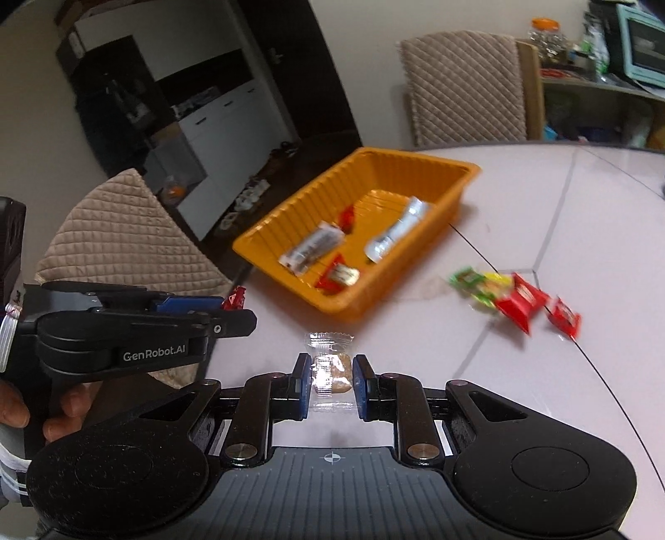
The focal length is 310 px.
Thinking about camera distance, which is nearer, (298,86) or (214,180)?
(214,180)

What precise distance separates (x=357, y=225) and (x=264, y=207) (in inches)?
78.42

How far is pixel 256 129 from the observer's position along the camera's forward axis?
99.76 inches

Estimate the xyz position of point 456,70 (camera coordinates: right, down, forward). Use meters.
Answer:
(0.437, -0.758, 0.828)

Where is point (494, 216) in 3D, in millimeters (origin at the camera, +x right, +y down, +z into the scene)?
(219, -94, 368)

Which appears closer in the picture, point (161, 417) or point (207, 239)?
point (161, 417)

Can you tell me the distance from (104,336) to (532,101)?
1.172 meters

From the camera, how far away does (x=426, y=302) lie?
0.317 m

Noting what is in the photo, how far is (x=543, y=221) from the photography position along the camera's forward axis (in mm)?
332

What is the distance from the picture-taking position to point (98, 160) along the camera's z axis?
1.470m

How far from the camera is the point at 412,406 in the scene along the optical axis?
3.02 inches

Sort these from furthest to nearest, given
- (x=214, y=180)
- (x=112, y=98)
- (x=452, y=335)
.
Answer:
(x=214, y=180) > (x=112, y=98) > (x=452, y=335)

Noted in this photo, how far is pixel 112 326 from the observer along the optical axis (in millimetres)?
108

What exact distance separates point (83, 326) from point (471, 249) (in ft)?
1.222

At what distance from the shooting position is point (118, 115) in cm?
150.3

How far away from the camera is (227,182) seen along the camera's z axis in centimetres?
230.0

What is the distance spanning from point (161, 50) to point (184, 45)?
0.255 metres

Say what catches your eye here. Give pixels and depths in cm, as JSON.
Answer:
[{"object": "large red pouch", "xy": [521, 300], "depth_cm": 24.1}, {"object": "small red packet", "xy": [563, 319], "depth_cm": 22.5}, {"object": "green packet", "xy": [467, 279], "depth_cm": 29.1}, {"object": "brown biscuit", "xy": [336, 373], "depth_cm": 13.2}]
